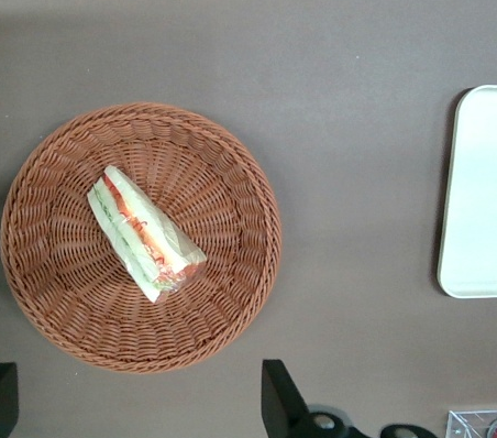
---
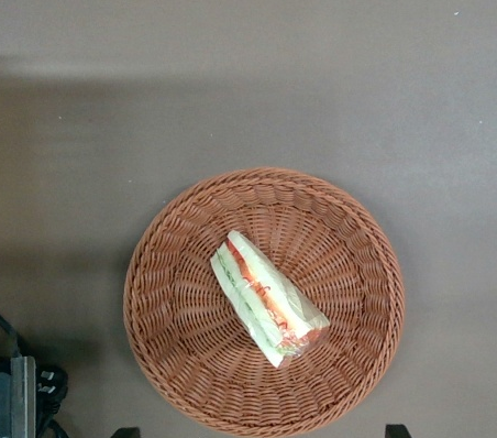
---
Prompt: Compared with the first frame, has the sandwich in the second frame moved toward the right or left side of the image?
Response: Right

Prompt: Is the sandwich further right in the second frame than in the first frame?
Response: Yes

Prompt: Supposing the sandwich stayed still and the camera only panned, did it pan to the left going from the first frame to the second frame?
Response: Yes

